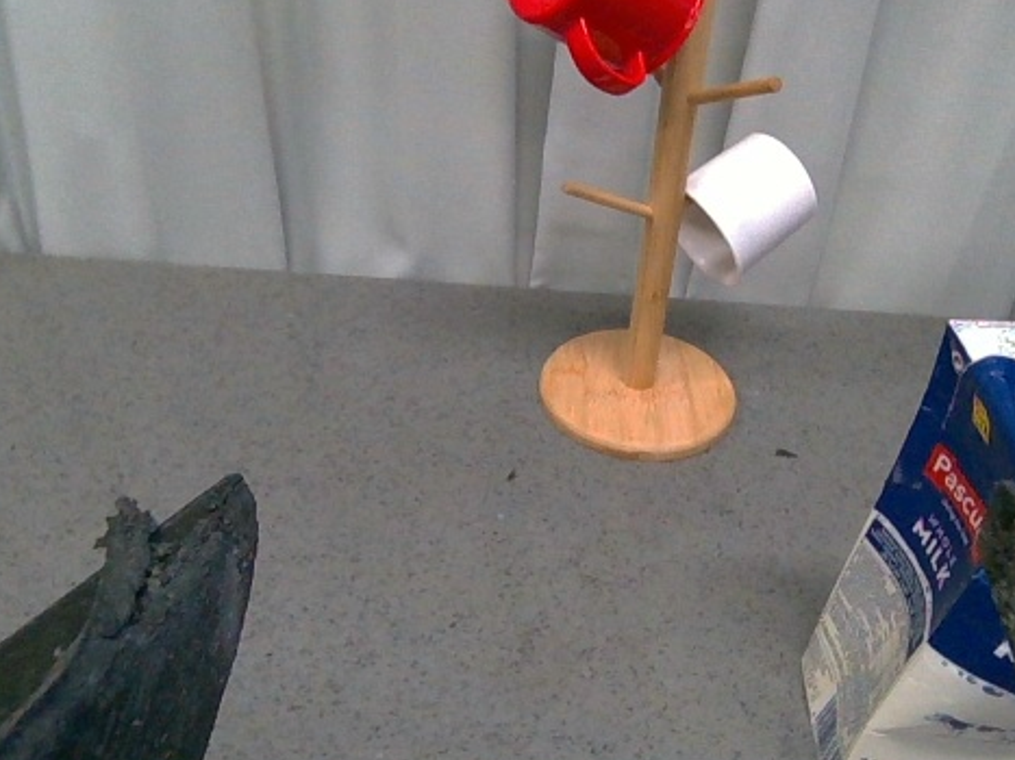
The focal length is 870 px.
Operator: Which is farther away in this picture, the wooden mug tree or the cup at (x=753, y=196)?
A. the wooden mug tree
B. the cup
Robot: A.
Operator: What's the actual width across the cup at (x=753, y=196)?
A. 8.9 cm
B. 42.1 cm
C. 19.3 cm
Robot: A.
